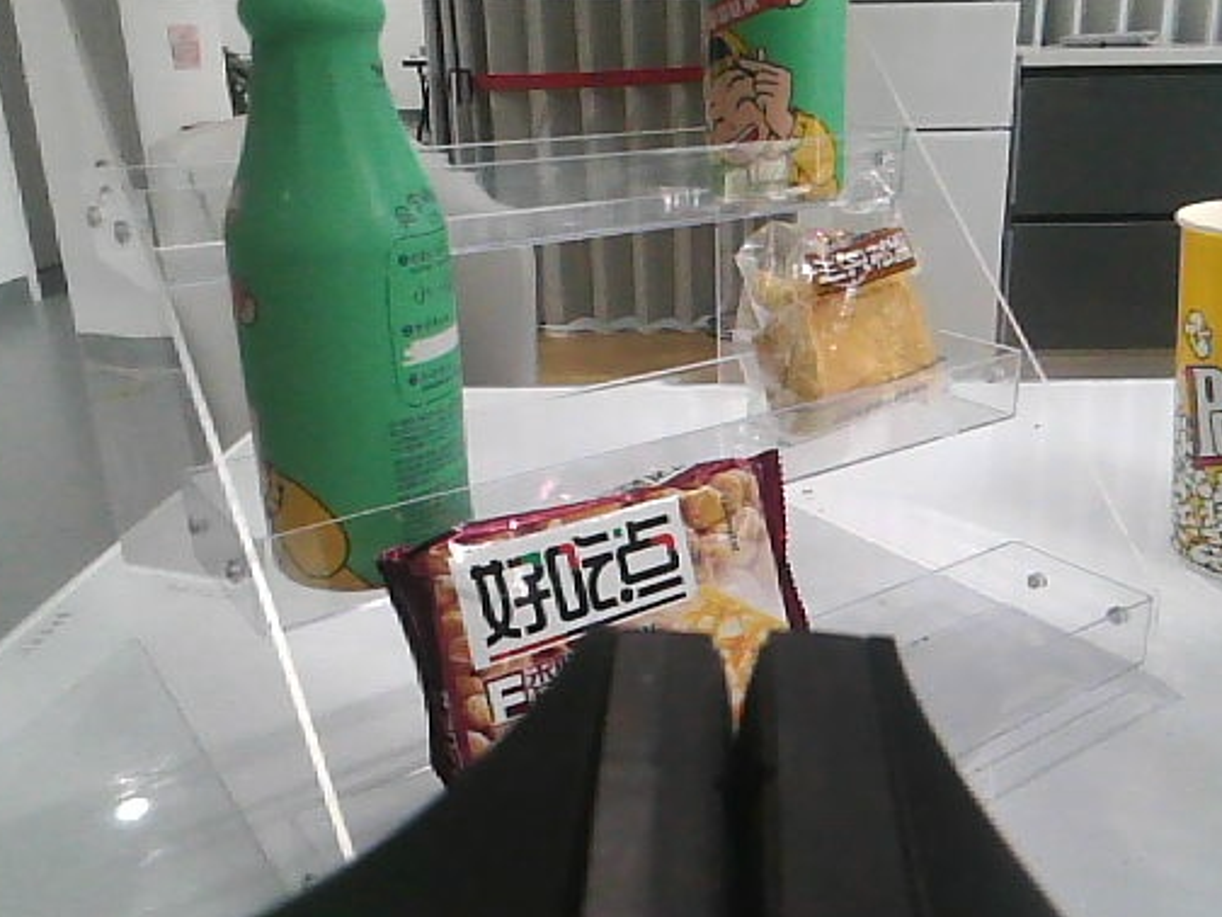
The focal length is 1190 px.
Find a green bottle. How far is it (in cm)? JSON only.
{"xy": [340, 282], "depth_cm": 34.5}
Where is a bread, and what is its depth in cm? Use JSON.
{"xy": [842, 319], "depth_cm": 49.2}
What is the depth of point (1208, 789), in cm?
44.3
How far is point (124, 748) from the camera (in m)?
0.477
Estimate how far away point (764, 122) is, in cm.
51.2
